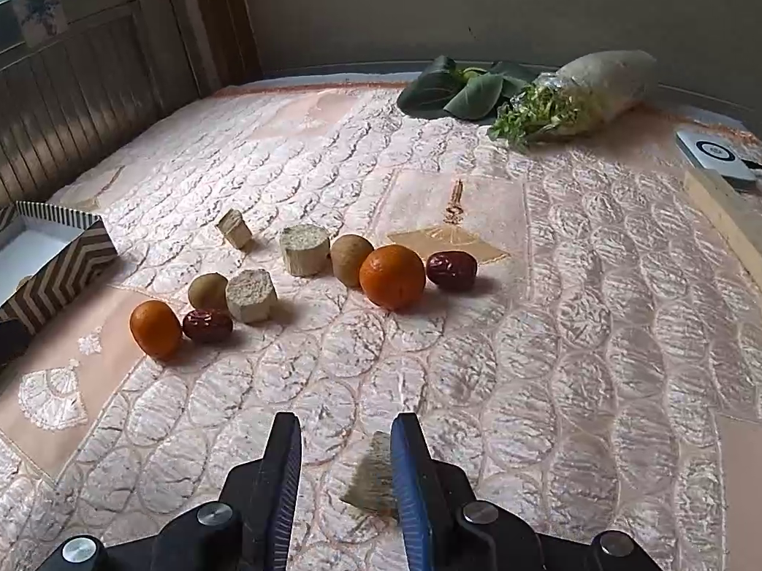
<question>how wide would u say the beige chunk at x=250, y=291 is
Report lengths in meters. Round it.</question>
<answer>0.03 m wide.</answer>
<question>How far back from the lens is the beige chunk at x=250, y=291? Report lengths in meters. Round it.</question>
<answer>Roughly 0.24 m.</answer>
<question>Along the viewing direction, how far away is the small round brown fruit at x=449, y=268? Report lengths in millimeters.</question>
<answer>230 mm or so.</answer>
